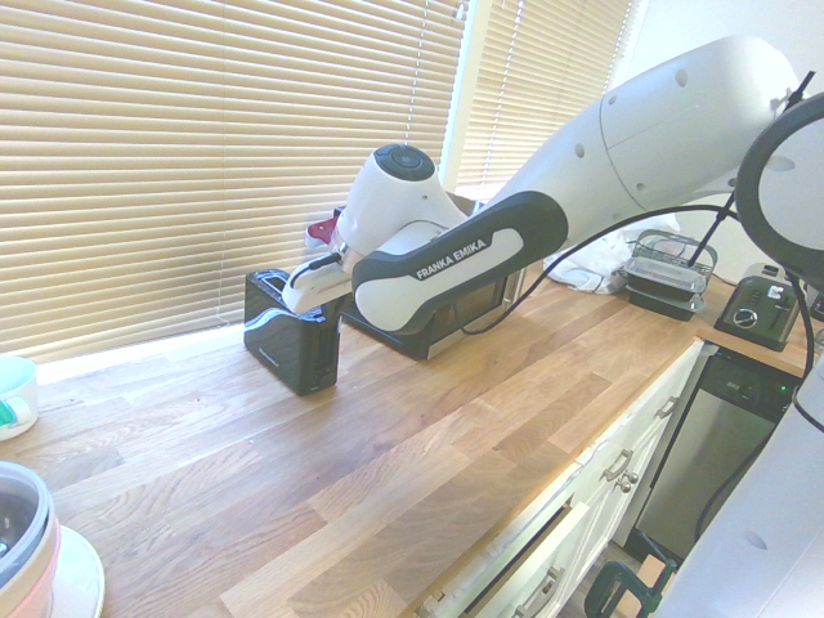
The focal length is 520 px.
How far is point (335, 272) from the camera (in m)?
0.67
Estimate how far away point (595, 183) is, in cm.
40.8
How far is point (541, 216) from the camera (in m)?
0.42
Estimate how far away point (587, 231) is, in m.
0.43
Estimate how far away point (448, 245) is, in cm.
46.9
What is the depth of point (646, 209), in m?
0.41
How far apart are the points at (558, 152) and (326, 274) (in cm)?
34.6
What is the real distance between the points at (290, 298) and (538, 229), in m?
0.38
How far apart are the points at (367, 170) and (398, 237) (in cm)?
8.2
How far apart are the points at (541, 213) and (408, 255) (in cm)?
14.3
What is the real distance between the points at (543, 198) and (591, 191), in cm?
3.7
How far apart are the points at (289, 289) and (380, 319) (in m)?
0.19
